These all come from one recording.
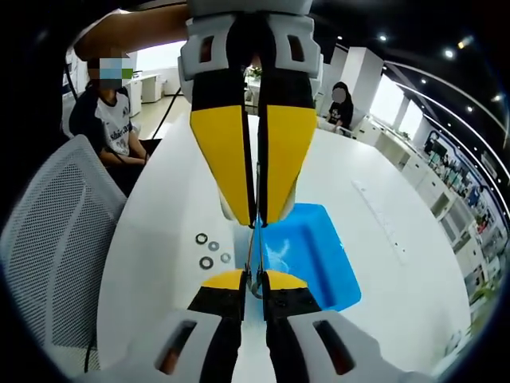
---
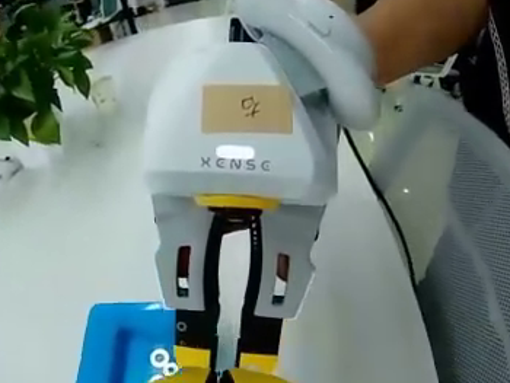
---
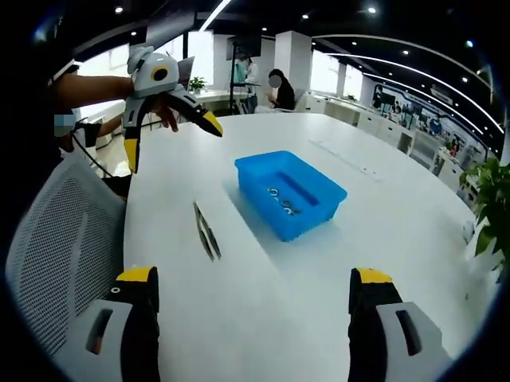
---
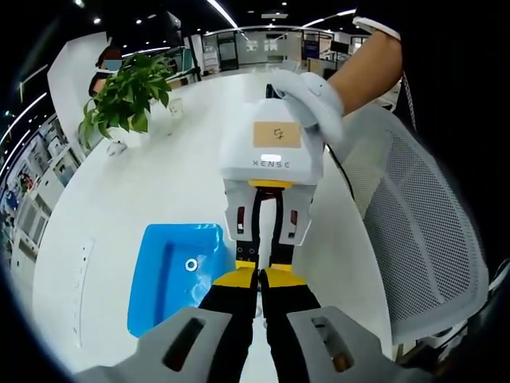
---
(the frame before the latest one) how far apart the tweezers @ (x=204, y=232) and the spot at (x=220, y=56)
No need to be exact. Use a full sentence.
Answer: In the real scene, the tweezers @ (x=204, y=232) and the spot at (x=220, y=56) are separated by 4391 millimeters, point to point.
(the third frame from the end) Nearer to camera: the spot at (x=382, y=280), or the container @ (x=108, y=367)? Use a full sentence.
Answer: In the depth comparison of the spot at (x=382, y=280) and the container @ (x=108, y=367), the closer one is the container @ (x=108, y=367).
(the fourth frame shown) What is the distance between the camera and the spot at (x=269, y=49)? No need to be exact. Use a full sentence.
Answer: The spot at (x=269, y=49) has a depth from the camera of 4004 millimeters.
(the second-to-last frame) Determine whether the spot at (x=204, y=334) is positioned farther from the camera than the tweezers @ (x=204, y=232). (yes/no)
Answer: no
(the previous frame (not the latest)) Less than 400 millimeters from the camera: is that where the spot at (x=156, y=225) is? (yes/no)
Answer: yes
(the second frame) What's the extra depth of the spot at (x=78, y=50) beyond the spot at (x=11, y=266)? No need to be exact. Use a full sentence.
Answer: The additional distance from the camera to the spot at (x=78, y=50), beyond the spot at (x=11, y=266), is 94 millimeters.
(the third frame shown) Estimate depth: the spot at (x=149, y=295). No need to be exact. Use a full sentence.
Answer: The distance from the camera to the spot at (x=149, y=295) is 66 millimeters.
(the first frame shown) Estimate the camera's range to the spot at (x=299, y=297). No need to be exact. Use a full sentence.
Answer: The z-distance from the camera to the spot at (x=299, y=297) is 71 millimeters.
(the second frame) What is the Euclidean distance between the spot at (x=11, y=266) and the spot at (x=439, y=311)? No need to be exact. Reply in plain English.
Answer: Straight-line distance, the spot at (x=11, y=266) to the spot at (x=439, y=311): 619 millimeters.
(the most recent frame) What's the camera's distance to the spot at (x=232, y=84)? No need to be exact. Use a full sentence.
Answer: The spot at (x=232, y=84) has a depth from the camera of 965 millimeters.
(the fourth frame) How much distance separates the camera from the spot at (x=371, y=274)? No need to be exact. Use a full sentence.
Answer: The camera sees the spot at (x=371, y=274) at a depth of 185 millimeters.
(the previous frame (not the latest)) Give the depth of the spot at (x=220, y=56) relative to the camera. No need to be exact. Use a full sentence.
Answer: Along the camera's viewing axis, the spot at (x=220, y=56) is 2945 millimeters out.
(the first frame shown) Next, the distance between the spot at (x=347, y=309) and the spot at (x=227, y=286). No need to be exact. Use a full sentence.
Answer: A straight line from the spot at (x=347, y=309) to the spot at (x=227, y=286) would be 224 millimeters long.
